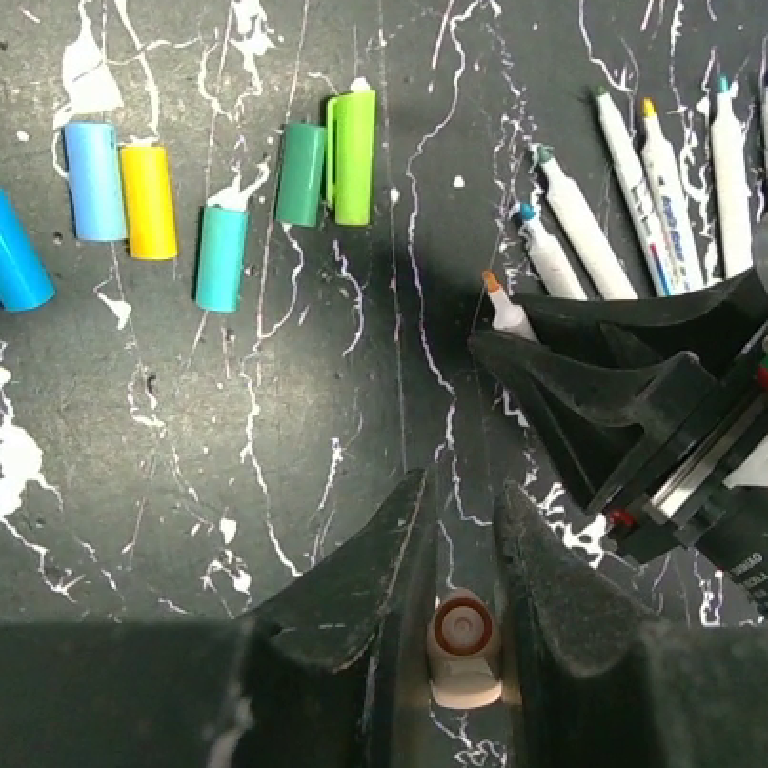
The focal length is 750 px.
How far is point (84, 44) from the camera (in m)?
0.194
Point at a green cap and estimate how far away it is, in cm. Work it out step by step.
Position in the image: (303, 147)
Opposite edges: (296, 223), (306, 124)
Span in pixels = sqrt((306 - 296)^2 + (223 - 124)^2) = 100 px
True span ≈ 2.9 cm
Depth = focal length * true span / span in pixels = 750 * 2.9 / 100 = 21.8 cm
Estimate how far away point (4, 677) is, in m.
0.032
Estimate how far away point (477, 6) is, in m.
0.255
